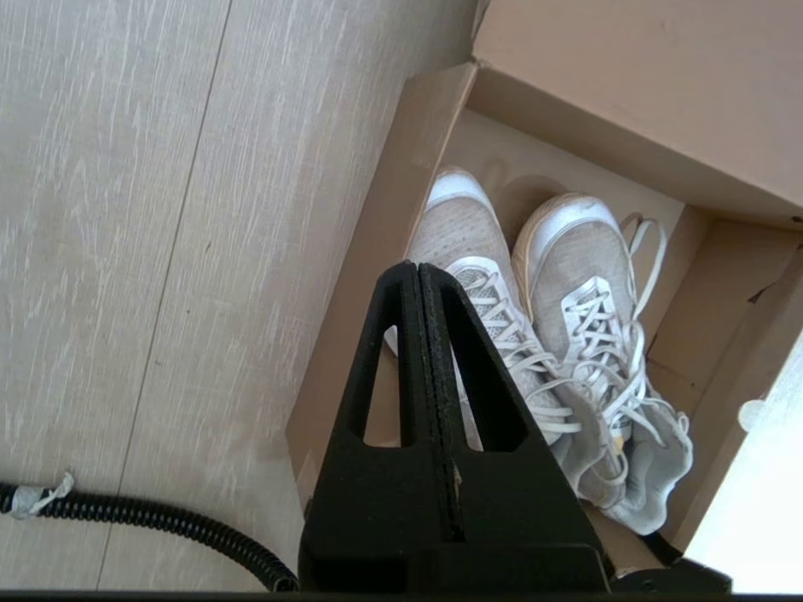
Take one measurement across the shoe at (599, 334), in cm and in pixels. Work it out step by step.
Real size: about 25.7 cm
Edges: (582, 194), (623, 523)
Size in pixels = sqrt((623 - 582)^2 + (523 - 194)^2) = 332 px
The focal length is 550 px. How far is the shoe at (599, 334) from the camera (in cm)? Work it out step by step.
Distance from the camera = focal length * real size / size in pixels = 550 * 25.7 / 332 = 42.6 cm
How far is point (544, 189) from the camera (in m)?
0.442
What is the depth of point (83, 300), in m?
0.413
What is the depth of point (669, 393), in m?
0.478
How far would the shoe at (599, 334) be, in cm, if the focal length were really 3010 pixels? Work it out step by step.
Distance from the camera = focal length * real size / size in pixels = 3010 * 25.7 / 332 = 233.0 cm
